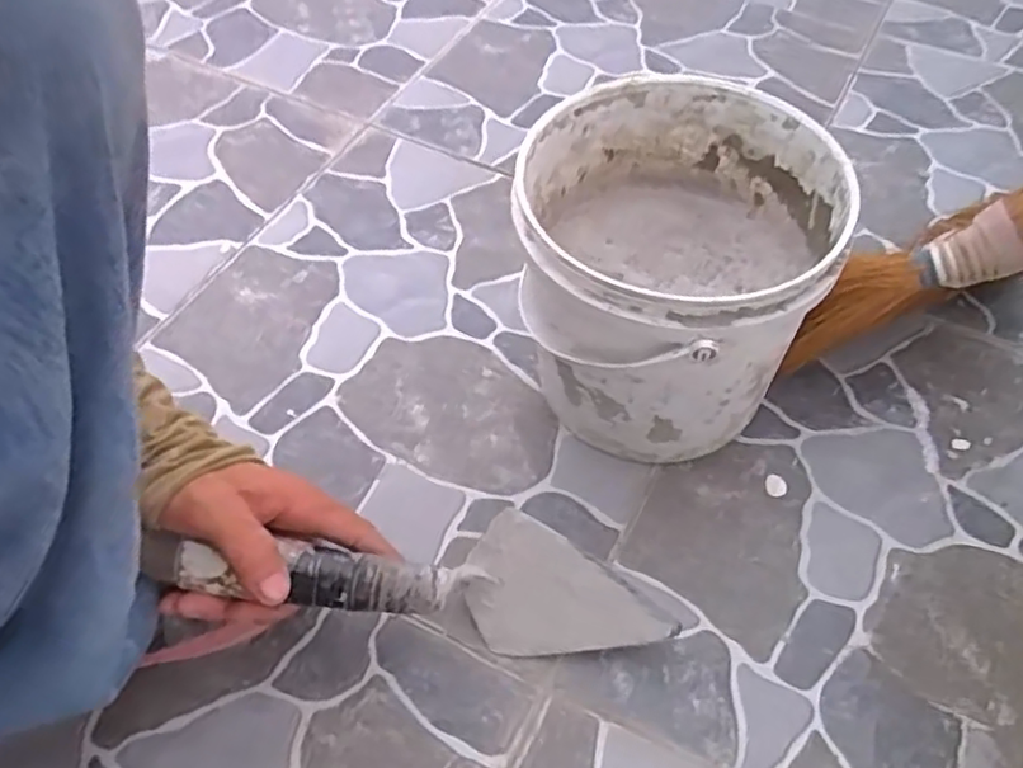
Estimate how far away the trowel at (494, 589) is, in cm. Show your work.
Opposite edges: (158, 582), (635, 586)
Real size ≈ 28.4 cm
Size in the image = √((635 - 158)² + (586 - 582)²) = 477 px
Focal length ≈ 800 px
Depth = focal length · real size / size in the image = 800 · 28.4 / 477 = 47.6 cm
